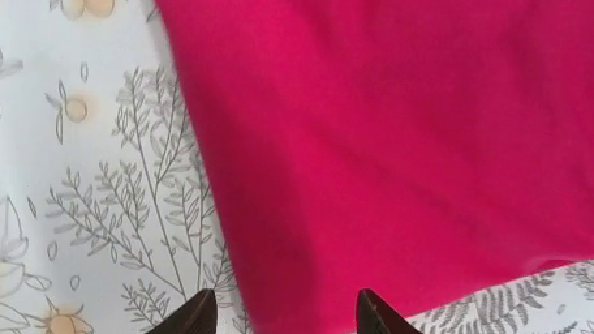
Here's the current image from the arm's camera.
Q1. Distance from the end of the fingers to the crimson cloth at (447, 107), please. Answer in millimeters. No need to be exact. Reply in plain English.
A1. Distance from the fingertips to the crimson cloth: 111 millimeters.

